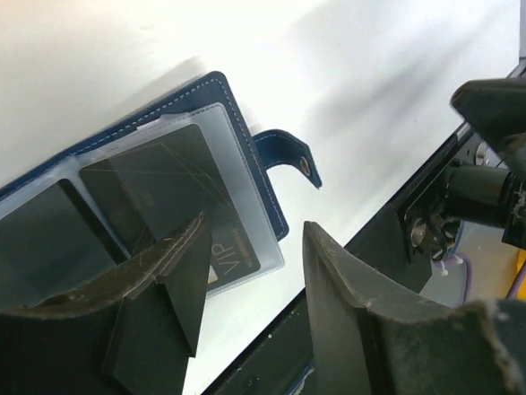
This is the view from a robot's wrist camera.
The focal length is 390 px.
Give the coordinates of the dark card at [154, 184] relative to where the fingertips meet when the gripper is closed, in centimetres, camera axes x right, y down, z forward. (-4.4, -1.6, 1.7)
